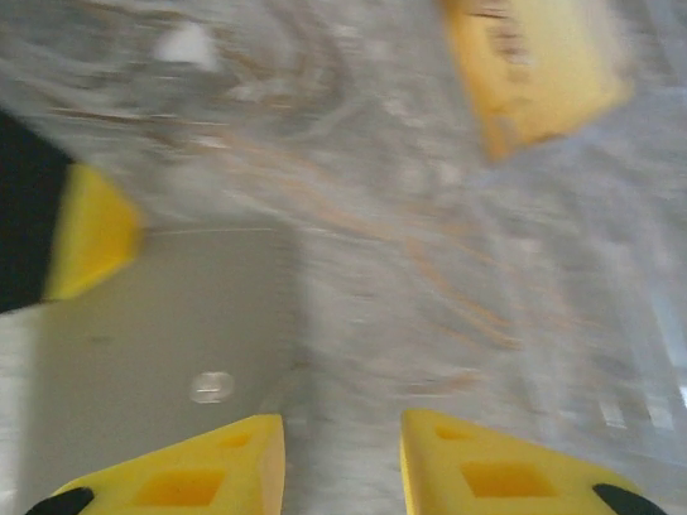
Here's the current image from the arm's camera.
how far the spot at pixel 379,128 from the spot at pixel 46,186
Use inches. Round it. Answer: 4 inches
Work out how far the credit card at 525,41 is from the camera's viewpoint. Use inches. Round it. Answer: 6 inches
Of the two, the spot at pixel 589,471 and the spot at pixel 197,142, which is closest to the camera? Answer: the spot at pixel 589,471
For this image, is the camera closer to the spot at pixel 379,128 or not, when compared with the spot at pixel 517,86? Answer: no
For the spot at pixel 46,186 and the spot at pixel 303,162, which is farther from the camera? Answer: the spot at pixel 303,162
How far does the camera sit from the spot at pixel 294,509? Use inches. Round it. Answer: 6 inches
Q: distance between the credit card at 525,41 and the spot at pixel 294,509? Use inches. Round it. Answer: 6 inches
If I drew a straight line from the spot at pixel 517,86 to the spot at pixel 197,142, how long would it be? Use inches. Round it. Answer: 4 inches
